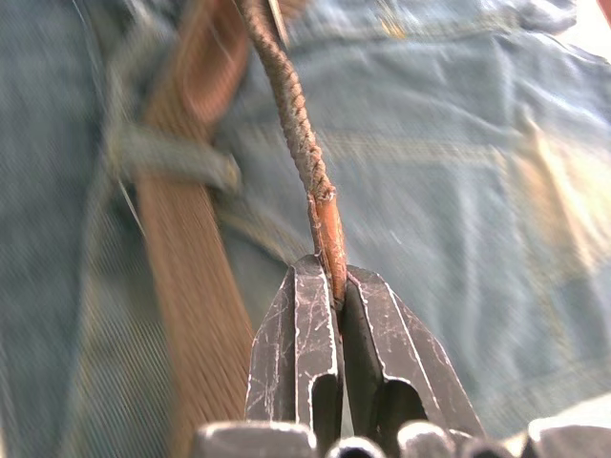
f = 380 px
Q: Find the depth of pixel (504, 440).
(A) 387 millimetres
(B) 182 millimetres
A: (B)
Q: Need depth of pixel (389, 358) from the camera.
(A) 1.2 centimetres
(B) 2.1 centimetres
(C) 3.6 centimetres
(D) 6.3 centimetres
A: (D)
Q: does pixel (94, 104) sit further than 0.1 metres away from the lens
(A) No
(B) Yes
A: (B)
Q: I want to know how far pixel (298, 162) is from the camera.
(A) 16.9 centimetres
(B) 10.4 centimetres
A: (B)
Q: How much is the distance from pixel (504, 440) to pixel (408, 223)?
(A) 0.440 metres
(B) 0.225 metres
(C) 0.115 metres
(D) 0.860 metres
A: (C)
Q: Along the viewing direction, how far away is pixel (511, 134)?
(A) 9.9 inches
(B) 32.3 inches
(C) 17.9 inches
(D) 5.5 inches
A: (A)
